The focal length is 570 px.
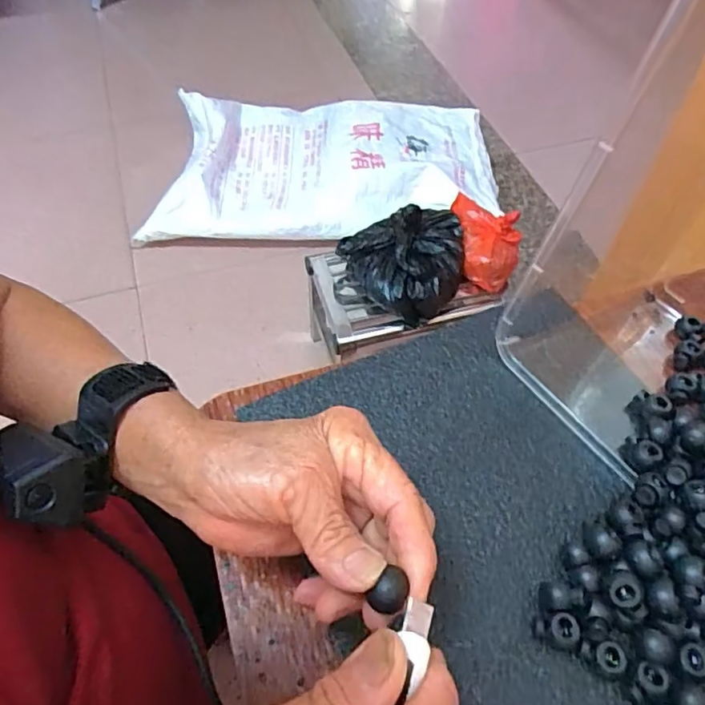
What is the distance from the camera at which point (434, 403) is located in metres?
0.36

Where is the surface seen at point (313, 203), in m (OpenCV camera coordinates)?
(-0.081, -0.311, 1.184)

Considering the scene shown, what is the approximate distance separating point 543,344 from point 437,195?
83.2cm

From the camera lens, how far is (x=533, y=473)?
0.34m

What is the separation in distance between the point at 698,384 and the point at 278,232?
0.91m

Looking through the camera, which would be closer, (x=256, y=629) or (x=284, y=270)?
(x=256, y=629)

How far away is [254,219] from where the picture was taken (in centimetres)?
116.0

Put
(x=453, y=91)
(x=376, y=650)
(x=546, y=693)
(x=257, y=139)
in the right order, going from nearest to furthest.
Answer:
(x=376, y=650) → (x=546, y=693) → (x=257, y=139) → (x=453, y=91)

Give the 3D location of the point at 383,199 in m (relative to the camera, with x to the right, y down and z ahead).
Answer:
(0.063, -0.311, 1.157)

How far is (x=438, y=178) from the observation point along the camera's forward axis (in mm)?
1152

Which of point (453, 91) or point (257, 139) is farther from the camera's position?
point (453, 91)

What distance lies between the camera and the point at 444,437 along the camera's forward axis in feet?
1.15

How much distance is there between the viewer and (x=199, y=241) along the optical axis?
3.778ft

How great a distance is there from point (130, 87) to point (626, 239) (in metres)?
1.39

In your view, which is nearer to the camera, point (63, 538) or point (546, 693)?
point (546, 693)

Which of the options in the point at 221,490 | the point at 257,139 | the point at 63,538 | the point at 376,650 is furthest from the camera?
the point at 257,139

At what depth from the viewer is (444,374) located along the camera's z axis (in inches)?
14.78

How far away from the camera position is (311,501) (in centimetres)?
22.9

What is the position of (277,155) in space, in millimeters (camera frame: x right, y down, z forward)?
(-173, -454, 1312)

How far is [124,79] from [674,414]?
5.425 ft

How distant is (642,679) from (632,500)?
0.09m

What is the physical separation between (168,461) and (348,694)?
12.4 centimetres

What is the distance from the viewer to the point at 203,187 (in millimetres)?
1175
